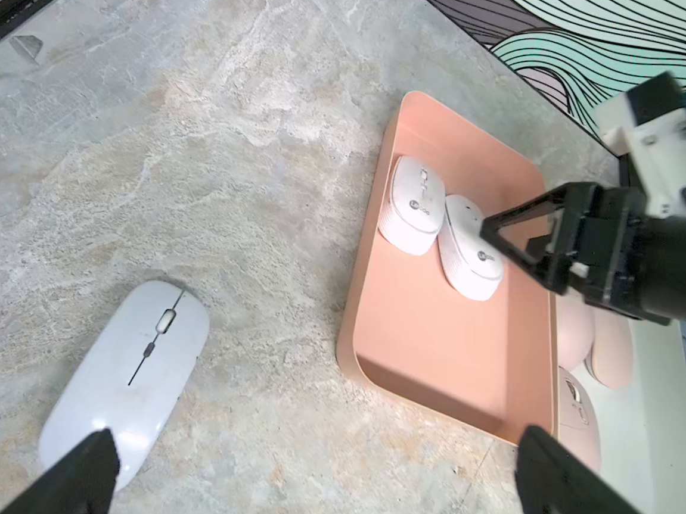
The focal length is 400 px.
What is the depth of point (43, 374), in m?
0.230
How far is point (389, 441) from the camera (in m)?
0.296
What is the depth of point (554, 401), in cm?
31.9
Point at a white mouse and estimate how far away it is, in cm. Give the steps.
Location: (126, 386)
Endpoints: (82, 360), (170, 411)
Size in pixels = √((170 - 82)² + (411 - 360)²) = 102 px
Actual size ≈ 5.5 cm
Depth = focal length · actual size / size in pixels = 400 · 5.5 / 102 = 21.6 cm
